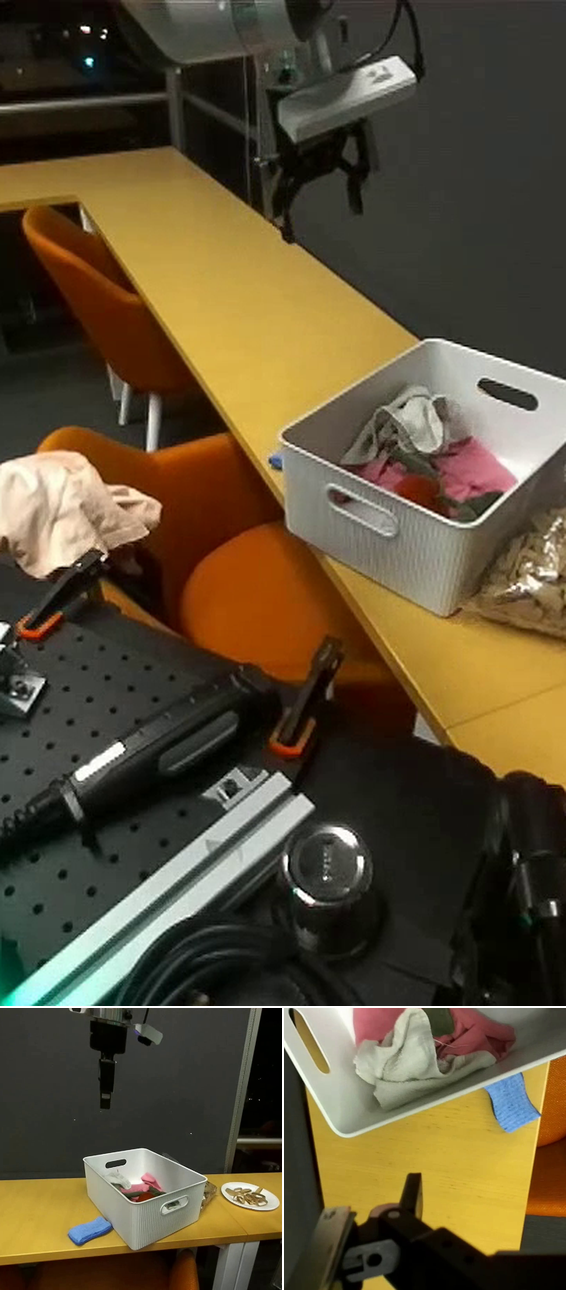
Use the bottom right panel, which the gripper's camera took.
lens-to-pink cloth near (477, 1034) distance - 18.3 inches.
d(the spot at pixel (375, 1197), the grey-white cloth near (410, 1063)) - 14.5 inches.
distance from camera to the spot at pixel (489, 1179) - 23.6 inches.
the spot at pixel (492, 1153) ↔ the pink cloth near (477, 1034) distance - 8.6 inches.
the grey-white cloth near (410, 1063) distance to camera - 17.1 inches.
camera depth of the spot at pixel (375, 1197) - 27.8 inches.
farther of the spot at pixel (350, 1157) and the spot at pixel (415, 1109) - The spot at pixel (350, 1157).
